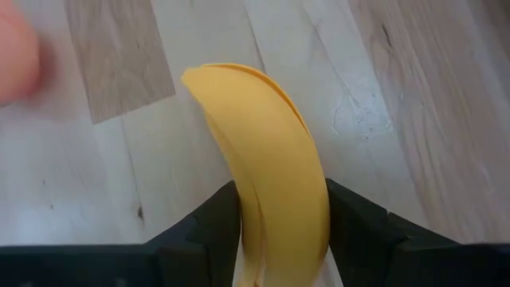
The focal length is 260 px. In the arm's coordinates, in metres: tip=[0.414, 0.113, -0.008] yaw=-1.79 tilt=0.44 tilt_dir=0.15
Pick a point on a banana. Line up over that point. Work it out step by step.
Banana: pixel (267, 167)
Going straight down, the gripper lands at: (281, 188)
Error right in the picture ≈ -0.003 m
Error up in the picture ≈ 0.011 m
Picture right, in the arm's axes = (cos(yaw), sin(yaw)) = (cos(-1.79), sin(-1.79)) = (-0.217, -0.976)
Picture up, in the arm's axes = (-sin(yaw), cos(yaw)) = (0.976, -0.217)
Move = error right × picture right + error up × picture up = -0.003 × (-0.217, -0.976) + 0.011 × (0.976, -0.217) = (0.011, 0.001) m
Goal = tip + move = (0.414, 0.113) + (0.011, 0.001) = (0.425, 0.114) m
Distance to move = √(0.011² + 0.001²) = 0.011 m
Already lined up (within 0.02 m)? 0.011 < 0.02, so yes
